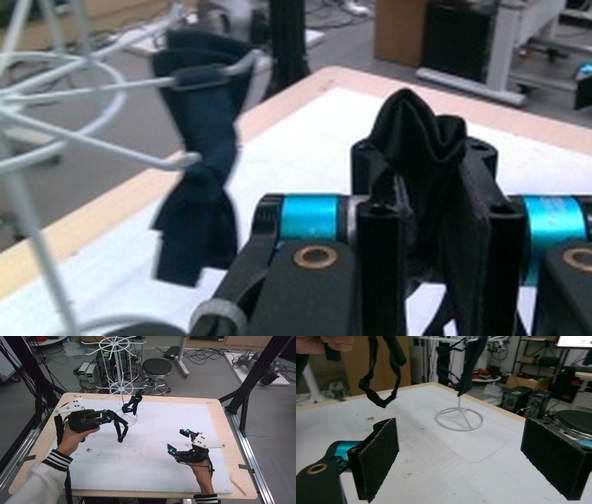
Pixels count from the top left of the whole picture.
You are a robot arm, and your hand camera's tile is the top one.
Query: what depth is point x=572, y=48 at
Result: From where the picture was taken, point x=572, y=48 is about 92.5 in away.
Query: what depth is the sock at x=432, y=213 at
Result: From where the picture was taken, the sock at x=432, y=213 is about 4.0 in away.
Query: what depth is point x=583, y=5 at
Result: From where the picture was taken, point x=583, y=5 is about 109.7 in away.
